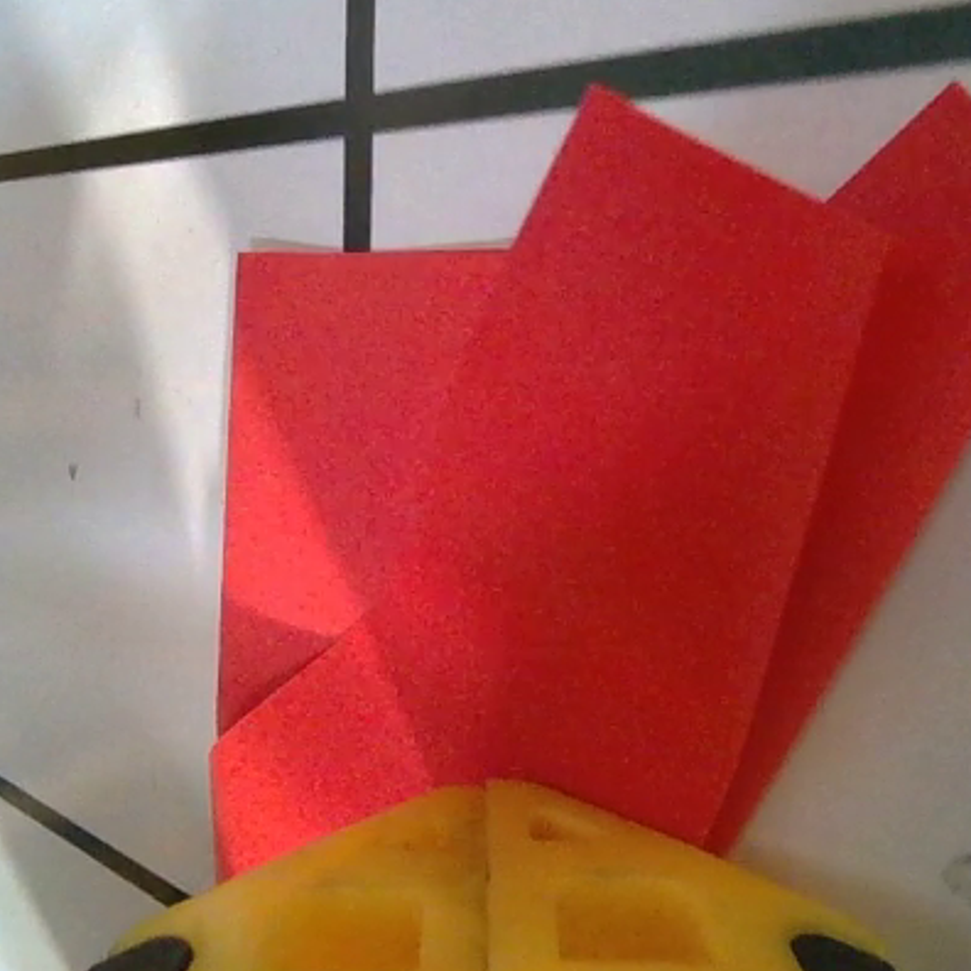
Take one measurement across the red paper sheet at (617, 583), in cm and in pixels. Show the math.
Real size ≈ 3.5 cm
Opposite edges: (422, 472), (763, 667)
Size in the image = √((763 - 422)² + (667 - 472)²) = 393 px
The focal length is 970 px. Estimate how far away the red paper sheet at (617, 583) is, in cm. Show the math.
Distance from the camera = focal length · real size / size in the image = 970 · 3.5 / 393 = 8.6 cm
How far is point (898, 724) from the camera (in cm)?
7.1
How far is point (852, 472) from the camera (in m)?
0.07
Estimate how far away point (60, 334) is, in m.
0.14
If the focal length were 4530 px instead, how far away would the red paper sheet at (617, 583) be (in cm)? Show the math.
Distance from the camera = focal length · real size / size in the image = 4530 · 3.5 / 393 = 40.3 cm
